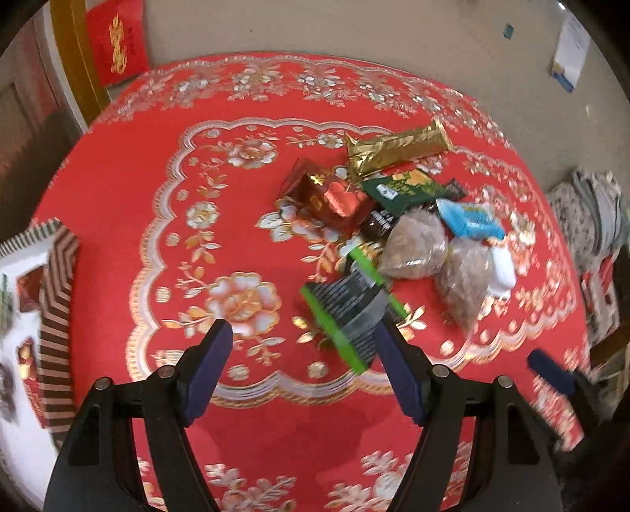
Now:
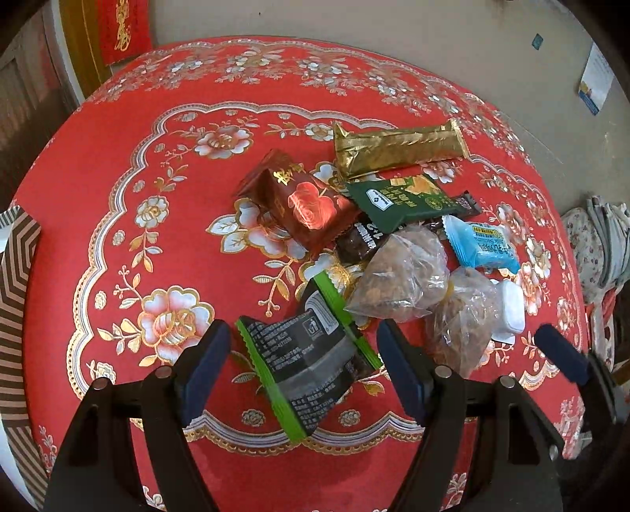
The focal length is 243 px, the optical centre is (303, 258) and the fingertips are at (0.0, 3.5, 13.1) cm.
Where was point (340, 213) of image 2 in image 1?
[361, 204]
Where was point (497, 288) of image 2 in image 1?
[488, 252]
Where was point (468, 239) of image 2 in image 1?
[459, 215]
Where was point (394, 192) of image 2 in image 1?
[397, 185]
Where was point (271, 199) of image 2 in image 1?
[309, 197]
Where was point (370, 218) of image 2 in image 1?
[383, 206]
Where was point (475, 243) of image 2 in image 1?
[465, 219]
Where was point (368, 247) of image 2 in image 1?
[384, 228]
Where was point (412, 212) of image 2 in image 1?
[413, 199]
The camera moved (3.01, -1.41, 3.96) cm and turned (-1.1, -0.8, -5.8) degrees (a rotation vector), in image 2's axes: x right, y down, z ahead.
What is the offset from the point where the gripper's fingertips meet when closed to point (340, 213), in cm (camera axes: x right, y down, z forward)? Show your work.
Match in image 1: (361, 204)
Lens distortion: too large to triangulate
Depth ≈ 13.9 cm
Right of the camera = (x - centre x) × depth / focal length = (340 - 303) × 13.9 / 243 = 2.1 cm
Down from the camera = (y - centre y) × depth / focal length = (213 - 258) × 13.9 / 243 = -2.6 cm
From the fingertips = (right, down, depth) - fingertips = (2.1, -2.6, 13.9) - (0.0, 3.5, 13.1) = (2.1, -6.1, 0.8) cm
Between the fingers? no
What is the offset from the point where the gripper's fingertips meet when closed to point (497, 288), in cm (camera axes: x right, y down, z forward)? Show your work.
Match in image 1: (488, 252)
Lens distortion: too large to triangulate
Depth ≈ 14.4 cm
Right of the camera ≈ 15.2 cm
Down from the camera ≈ 2.3 cm
From the fingertips = (right, down, depth) - fingertips = (15.2, 2.3, 14.4) - (0.0, 3.5, 13.1) = (15.2, -1.2, 1.3) cm
Between the fingers? no
